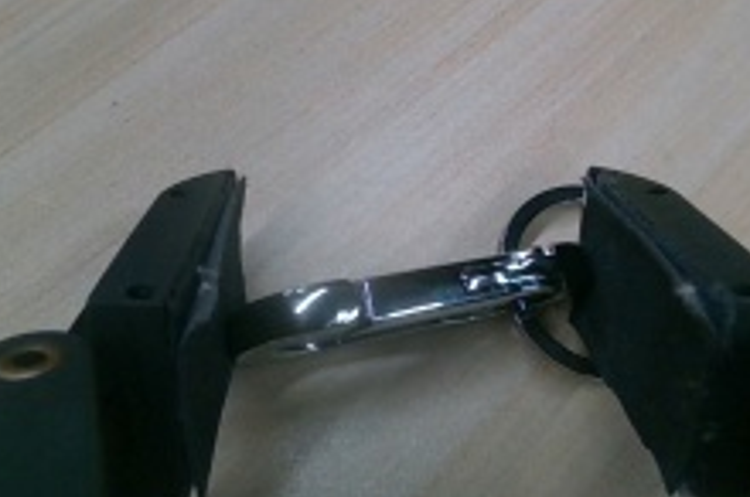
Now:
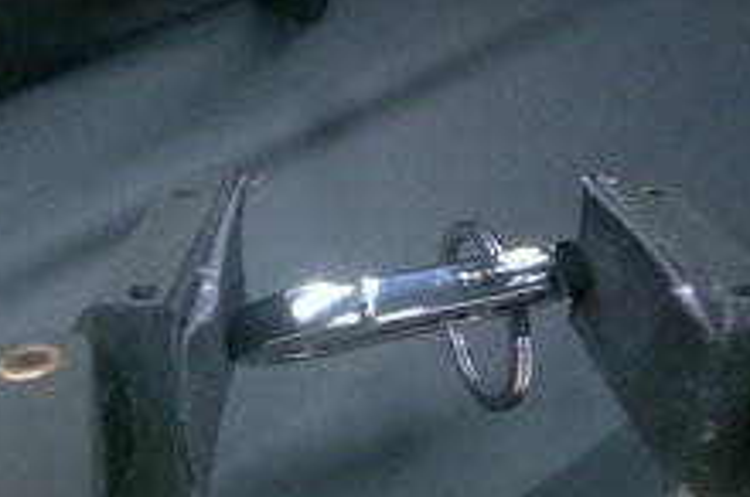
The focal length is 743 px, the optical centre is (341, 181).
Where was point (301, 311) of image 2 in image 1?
moved
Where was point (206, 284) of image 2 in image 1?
on the gripper
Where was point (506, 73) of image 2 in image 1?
out of view
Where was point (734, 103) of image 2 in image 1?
out of view
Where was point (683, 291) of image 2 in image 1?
on the gripper
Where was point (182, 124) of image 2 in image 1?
out of view
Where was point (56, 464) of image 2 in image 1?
on the gripper
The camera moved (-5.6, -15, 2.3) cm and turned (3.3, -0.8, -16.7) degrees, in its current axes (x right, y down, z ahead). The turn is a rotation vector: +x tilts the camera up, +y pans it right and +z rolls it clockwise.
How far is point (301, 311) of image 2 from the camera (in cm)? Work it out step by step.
Same point in image 1: it moved, so can't triangulate
Depth ≈ 8.9 cm
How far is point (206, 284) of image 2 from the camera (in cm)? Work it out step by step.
Same point in image 1: it moves with the camera, so can't triangulate
Depth ≈ 8.2 cm
